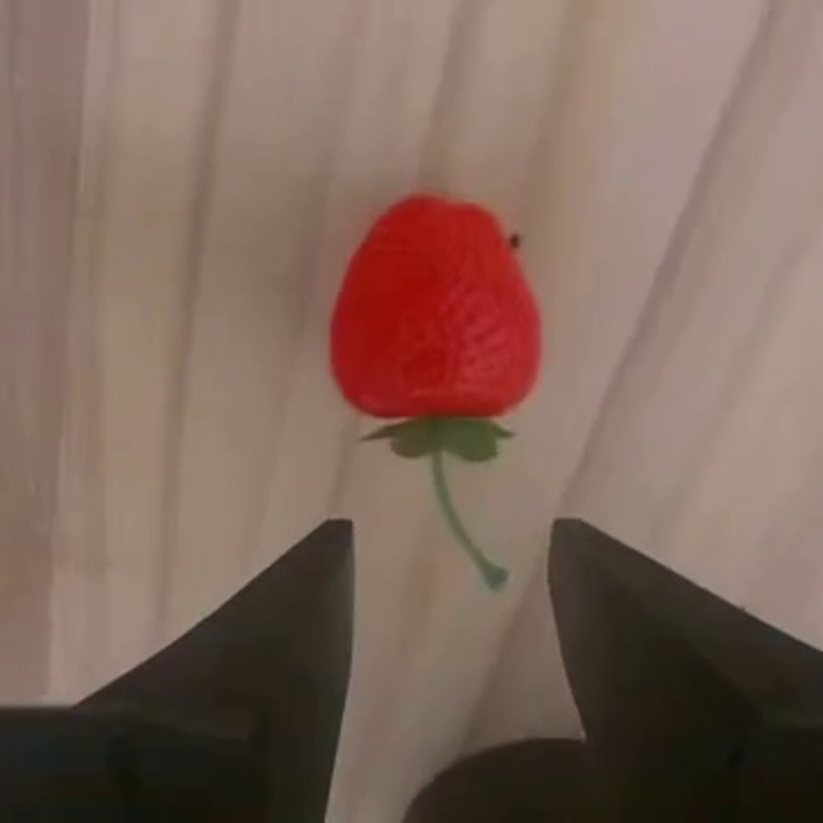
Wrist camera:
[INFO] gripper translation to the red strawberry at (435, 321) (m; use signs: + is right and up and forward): -0.003, 0.028, 0.025
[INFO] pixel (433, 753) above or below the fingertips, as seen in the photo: below
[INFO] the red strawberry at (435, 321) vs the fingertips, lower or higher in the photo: higher
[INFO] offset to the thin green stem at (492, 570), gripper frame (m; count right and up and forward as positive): 0.016, -0.051, 0.073
